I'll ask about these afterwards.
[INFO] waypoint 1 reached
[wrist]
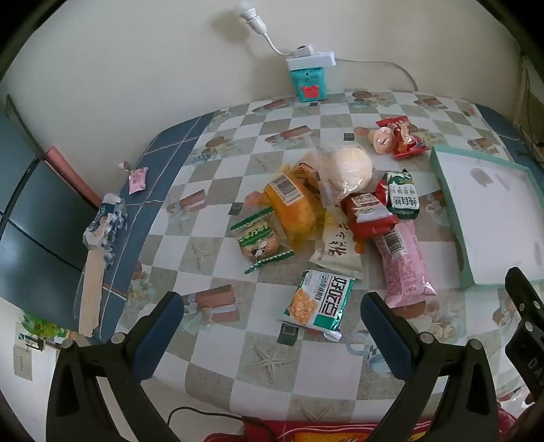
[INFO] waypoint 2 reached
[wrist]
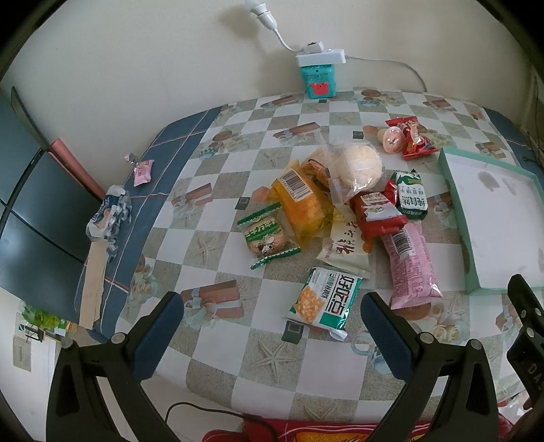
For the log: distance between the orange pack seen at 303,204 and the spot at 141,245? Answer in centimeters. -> 31
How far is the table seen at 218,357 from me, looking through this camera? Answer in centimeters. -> 21
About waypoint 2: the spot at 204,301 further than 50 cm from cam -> no
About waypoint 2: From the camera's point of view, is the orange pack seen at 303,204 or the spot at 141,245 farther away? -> spot at 141,245
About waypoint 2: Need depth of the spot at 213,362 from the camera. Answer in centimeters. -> 21
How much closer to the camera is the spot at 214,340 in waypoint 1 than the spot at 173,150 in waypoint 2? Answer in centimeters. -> 28
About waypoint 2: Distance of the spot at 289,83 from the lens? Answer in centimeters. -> 47
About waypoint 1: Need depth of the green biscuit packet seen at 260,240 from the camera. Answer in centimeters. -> 26
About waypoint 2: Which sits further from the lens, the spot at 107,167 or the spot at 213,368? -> spot at 107,167
